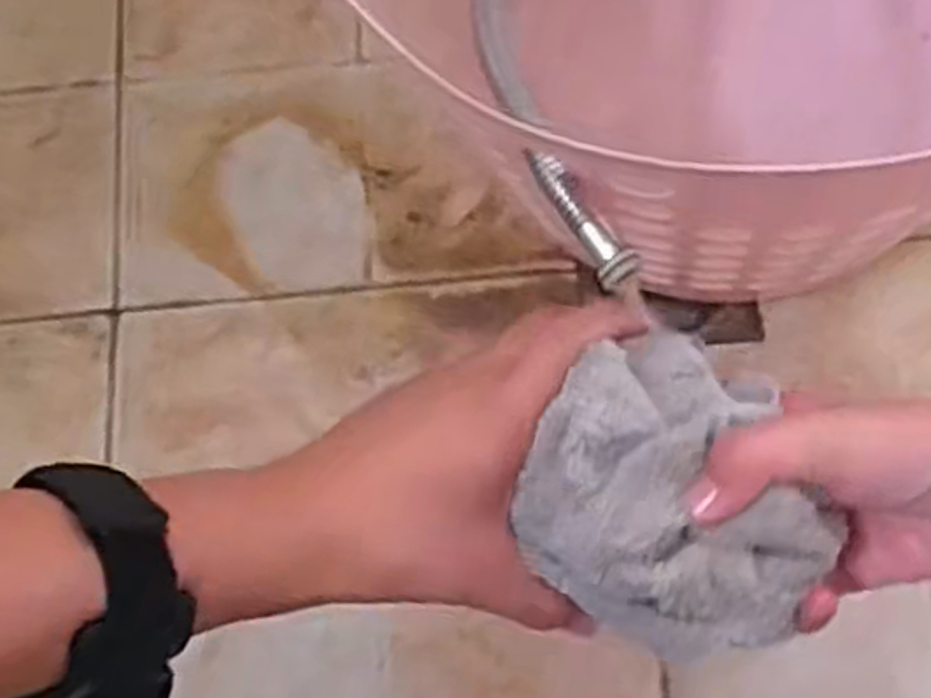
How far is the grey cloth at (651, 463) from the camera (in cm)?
38.6
